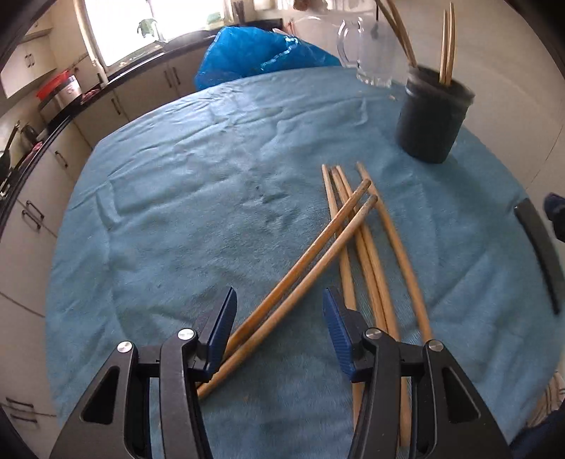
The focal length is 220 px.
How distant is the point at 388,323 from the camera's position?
0.384 feet

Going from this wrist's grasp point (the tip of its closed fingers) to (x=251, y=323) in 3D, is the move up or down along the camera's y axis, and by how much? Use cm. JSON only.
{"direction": "down", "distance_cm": 1.9}

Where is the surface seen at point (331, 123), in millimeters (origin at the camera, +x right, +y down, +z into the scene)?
(65, -144, 245)

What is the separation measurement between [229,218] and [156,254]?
7.1 cm

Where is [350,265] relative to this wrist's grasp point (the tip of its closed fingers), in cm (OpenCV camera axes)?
(4.9, -1.5, 1.5)

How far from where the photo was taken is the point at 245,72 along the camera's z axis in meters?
0.557

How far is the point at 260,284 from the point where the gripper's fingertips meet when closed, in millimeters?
20

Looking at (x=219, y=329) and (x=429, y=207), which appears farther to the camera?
(x=429, y=207)

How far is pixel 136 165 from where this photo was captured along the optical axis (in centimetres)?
24.2

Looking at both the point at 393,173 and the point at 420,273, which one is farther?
the point at 393,173

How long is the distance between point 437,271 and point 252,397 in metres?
0.159

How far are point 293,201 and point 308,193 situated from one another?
0.60 inches

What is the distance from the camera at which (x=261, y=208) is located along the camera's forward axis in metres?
0.179

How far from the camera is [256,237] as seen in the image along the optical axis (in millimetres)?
165

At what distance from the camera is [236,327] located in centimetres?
13.0

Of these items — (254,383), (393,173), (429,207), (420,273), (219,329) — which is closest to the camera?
(219,329)

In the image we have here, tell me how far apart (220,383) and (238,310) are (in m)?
0.052

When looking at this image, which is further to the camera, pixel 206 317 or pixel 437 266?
pixel 437 266

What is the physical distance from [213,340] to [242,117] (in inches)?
11.33

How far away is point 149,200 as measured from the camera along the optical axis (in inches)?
7.86

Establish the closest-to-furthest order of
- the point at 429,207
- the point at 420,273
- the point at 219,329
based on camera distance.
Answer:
1. the point at 219,329
2. the point at 420,273
3. the point at 429,207

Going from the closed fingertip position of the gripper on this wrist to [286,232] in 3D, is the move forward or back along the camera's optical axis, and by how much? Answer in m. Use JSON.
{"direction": "forward", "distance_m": 0.035}

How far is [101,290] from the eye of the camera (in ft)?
0.484

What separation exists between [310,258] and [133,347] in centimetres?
11.7

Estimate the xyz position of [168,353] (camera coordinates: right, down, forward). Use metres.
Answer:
(-0.040, 0.043, 0.063)

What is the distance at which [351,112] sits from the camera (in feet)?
0.858

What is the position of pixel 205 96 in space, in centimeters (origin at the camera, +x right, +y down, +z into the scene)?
(-14.6, -27.4, 34.1)
